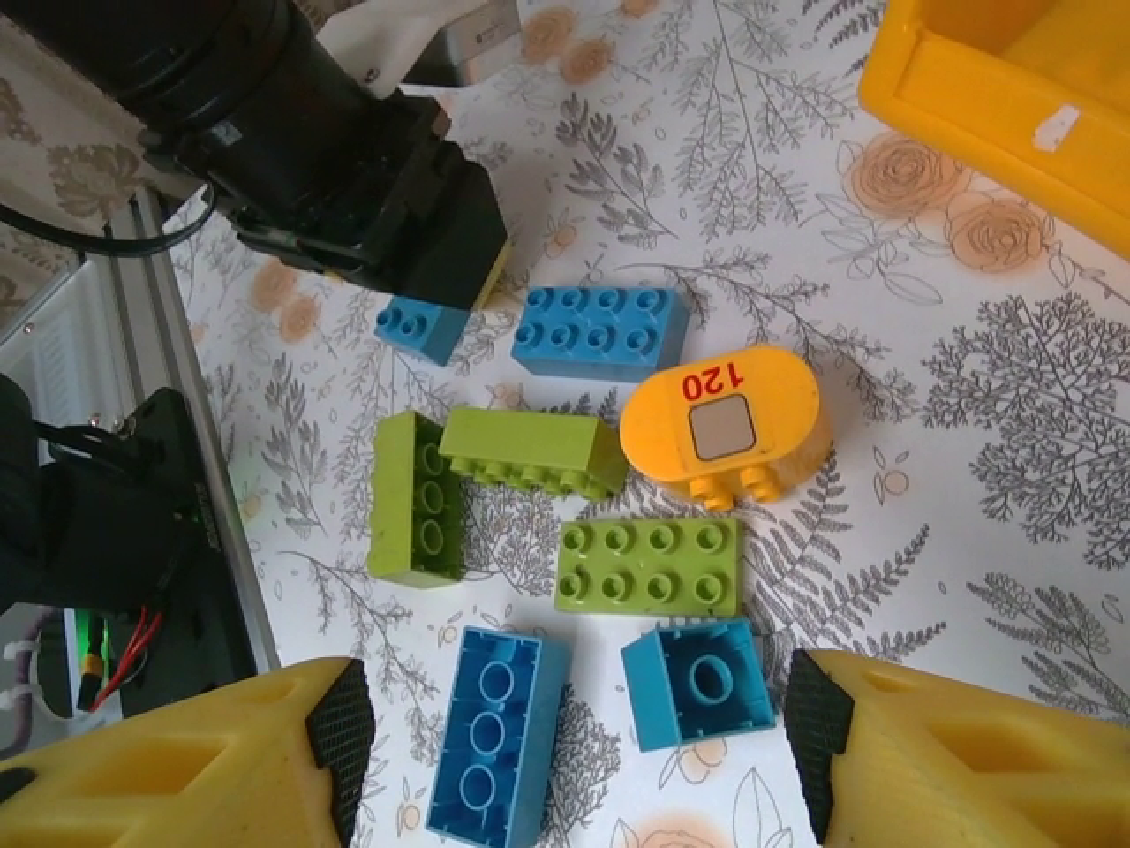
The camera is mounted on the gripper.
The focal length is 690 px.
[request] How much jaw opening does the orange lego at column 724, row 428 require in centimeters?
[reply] Best guess: 6.0 centimeters.
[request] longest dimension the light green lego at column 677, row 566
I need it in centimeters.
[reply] Approximately 6.3 centimeters.
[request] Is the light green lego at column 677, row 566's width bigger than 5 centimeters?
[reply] no
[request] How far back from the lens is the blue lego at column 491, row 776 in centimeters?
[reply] It's roughly 21.5 centimeters from the lens.
